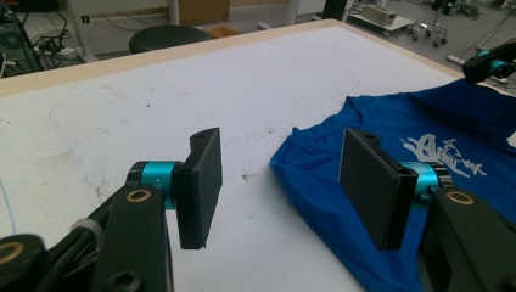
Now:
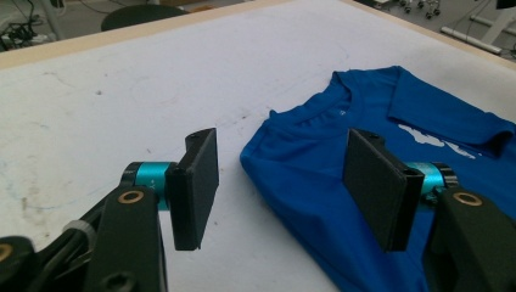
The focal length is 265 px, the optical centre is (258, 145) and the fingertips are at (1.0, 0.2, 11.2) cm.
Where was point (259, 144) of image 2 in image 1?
[284, 155]
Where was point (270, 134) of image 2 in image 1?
[294, 147]
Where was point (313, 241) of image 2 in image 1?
[331, 234]
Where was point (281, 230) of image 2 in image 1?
[304, 225]
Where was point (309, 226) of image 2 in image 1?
[328, 222]
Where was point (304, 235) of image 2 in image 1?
[324, 229]
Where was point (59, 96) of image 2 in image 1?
[115, 107]
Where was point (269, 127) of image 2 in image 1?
[292, 141]
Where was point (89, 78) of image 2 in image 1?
[139, 93]
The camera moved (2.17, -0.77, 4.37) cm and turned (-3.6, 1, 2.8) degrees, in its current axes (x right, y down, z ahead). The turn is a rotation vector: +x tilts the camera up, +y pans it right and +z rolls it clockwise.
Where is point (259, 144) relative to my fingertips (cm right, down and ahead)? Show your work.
Match in image 1: (284, 155)
Lens distortion: small
Without the rotation = (284, 155) rotated by (3.6, -1, -2.8) degrees = (279, 137)
Parallax in x = 279 - 259 = 20 px
Pixels from centre = 279 - 258 = 21 px
Depth = (focal length * move right - pixels from centre * move ahead) / parallax = (265 * 2.17 - 21 * 4.37) / 20 = (575.05 - 91.77) / 20 = 483.28 / 20 = 24.2 cm
Right of the camera = (x - centre x) * depth / focal length = (259 - 258) * 24.2 / 265 = 0.1 cm
Down from the camera = (y - centre y) * depth / focal length = (144 - 145) * 24.2 / 265 = -0.1 cm
Offset = (right, down, depth) - fingertips = (0.1, -0.1, 24.2) - (1.0, 0.2, 11.2) = (-0.9, -0.3, 13.0) cm
Would the fingertips close on that exact spot? no
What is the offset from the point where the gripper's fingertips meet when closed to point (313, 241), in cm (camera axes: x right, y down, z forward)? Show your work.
Match in image 1: (331, 234)
Lens distortion: small
Without the rotation = (331, 234) rotated by (3.6, -1, -2.8) degrees = (329, 212)
Parallax in y = 212 - 241 = -29 px
Pixels from centre = 212 - 145 = 67 px
Depth = (focal length * move down - pixels from centre * move ahead) / parallax = (265 * (-0.77) - 67 * 4.37) / (-29) = (-204.05 - 292.79) / (-29) = -496.84 / (-29) = 17.1 cm
Right of the camera = (x - centre x) * depth / focal length = (313 - 258) * 17.1 / 265 = 3.5 cm
Down from the camera = (y - centre y) * depth / focal length = (241 - 145) * 17.1 / 265 = 6.2 cm
Offset = (right, down, depth) - fingertips = (3.5, 6.2, 17.1) - (1.0, 0.2, 11.2) = (2.5, 6.0, 5.9) cm
Would the fingertips close on that exact spot? no
